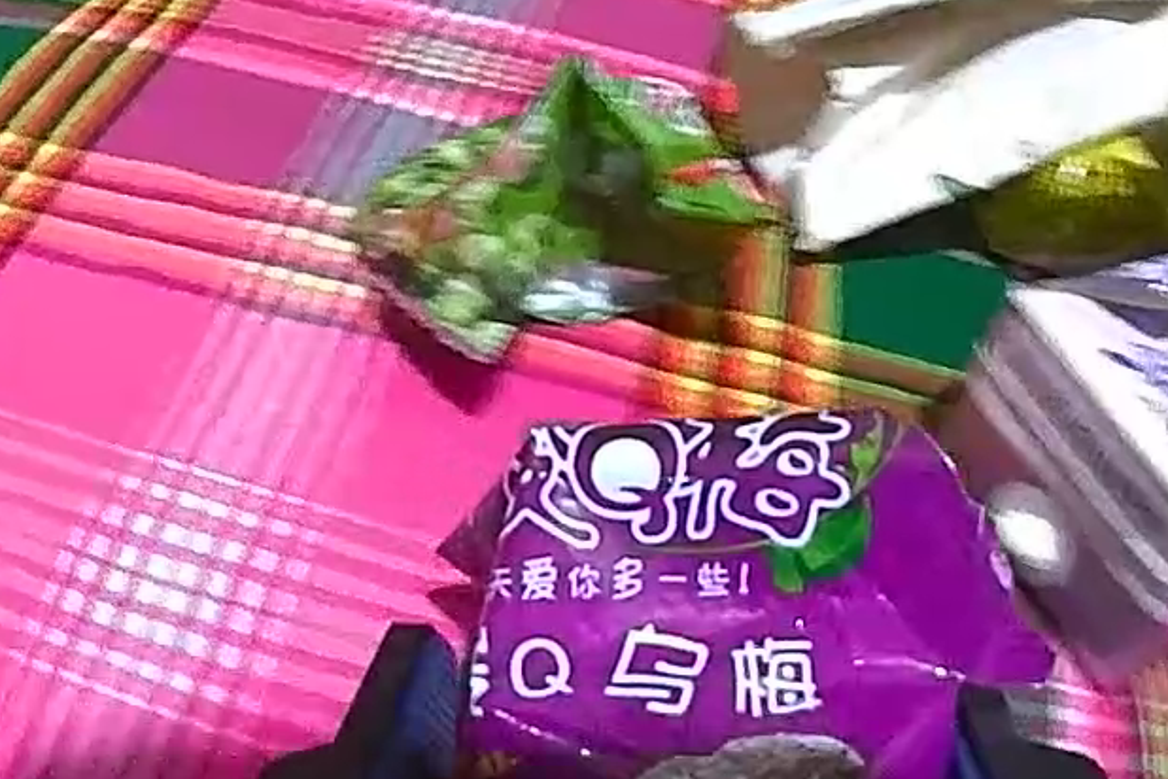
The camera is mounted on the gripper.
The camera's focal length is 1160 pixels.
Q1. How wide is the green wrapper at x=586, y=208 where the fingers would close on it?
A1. Looks like 5.2 centimetres.

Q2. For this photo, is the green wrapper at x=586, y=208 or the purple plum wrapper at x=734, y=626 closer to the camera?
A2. The purple plum wrapper is closer.

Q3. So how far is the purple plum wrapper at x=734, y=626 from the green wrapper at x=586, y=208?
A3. It's about 8.5 centimetres.

